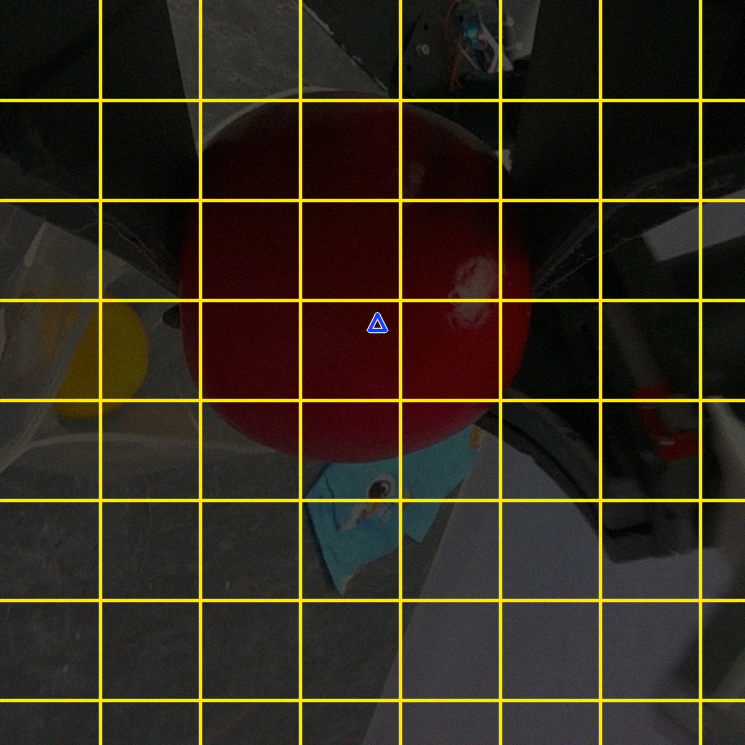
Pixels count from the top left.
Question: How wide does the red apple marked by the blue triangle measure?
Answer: 0.063 m

